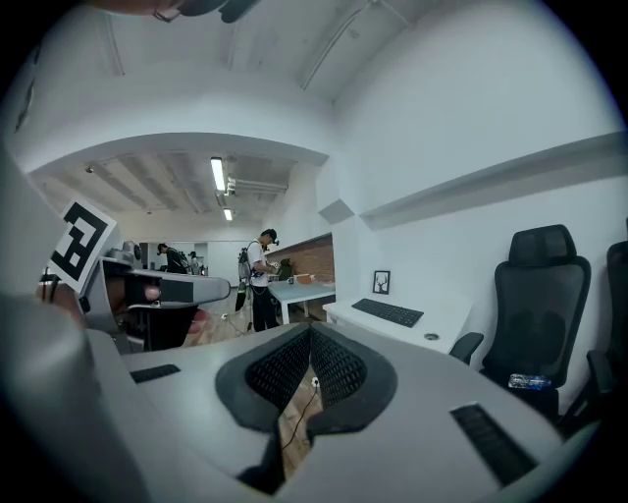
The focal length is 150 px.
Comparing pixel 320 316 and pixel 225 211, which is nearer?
pixel 320 316

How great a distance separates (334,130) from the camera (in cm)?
143.9

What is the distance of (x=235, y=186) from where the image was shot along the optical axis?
2916mm

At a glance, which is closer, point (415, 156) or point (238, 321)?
point (415, 156)

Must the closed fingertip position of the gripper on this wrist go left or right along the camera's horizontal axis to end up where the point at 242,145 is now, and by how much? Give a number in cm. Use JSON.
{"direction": "left", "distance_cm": 63.8}

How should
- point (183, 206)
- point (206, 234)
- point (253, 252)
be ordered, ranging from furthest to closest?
point (206, 234) > point (183, 206) > point (253, 252)

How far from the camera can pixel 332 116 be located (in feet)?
4.758

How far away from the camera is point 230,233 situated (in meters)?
5.800

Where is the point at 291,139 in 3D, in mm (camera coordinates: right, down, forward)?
(-198, -1019, 1200)

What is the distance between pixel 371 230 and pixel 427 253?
0.575 metres

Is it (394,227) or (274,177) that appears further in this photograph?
(274,177)

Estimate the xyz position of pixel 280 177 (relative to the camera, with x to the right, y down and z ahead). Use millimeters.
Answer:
(-793, -1698, 3328)

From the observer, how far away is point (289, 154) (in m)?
1.337

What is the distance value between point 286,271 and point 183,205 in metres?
4.677

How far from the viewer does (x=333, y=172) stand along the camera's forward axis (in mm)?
1345

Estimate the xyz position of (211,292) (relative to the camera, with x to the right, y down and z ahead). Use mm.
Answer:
(-100, 44, 127)

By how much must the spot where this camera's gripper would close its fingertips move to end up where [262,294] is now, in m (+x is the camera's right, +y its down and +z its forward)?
(-0.665, 0.562, 1.756)

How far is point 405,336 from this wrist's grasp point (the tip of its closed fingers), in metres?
0.652

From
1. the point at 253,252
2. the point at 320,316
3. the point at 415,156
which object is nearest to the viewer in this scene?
the point at 415,156

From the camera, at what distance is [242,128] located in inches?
39.32

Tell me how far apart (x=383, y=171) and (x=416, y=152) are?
29.6 centimetres

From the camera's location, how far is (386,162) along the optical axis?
0.987 meters

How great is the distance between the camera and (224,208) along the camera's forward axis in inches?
167.12

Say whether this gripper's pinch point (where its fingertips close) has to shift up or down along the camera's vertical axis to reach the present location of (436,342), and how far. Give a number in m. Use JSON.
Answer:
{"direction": "down", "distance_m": 0.308}

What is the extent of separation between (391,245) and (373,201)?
1.308ft

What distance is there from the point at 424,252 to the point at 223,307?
13.796 feet

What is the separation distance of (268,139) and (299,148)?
307 mm
